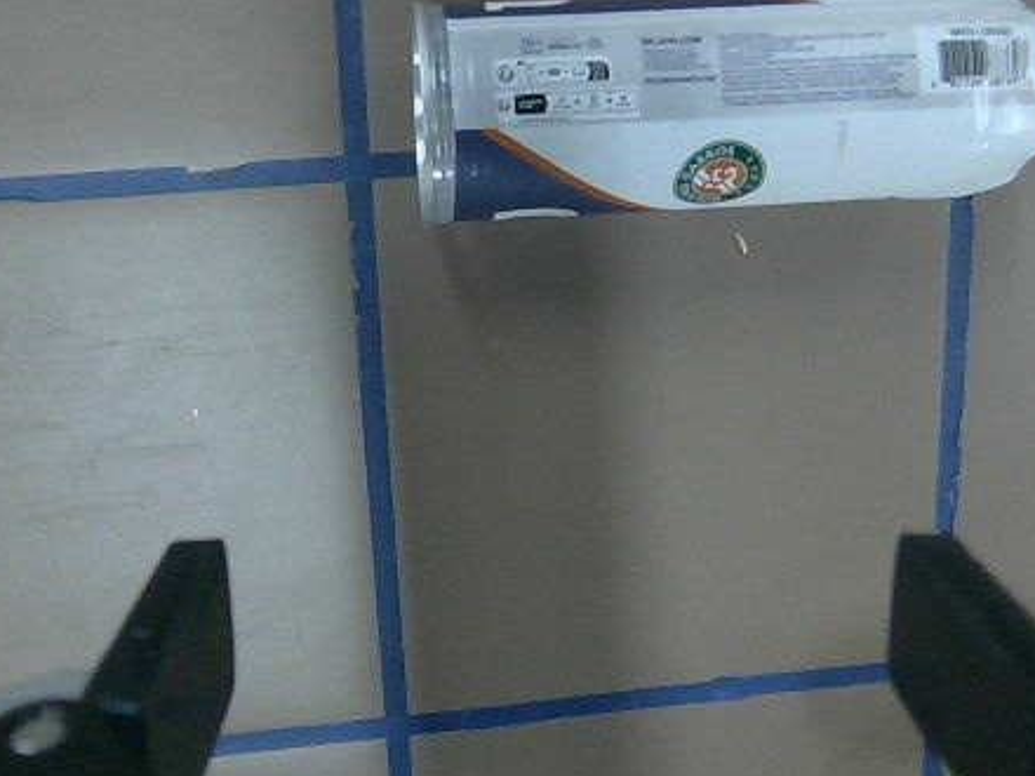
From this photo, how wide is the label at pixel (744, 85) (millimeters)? 21 mm
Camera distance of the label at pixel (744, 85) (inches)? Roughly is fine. 12 in
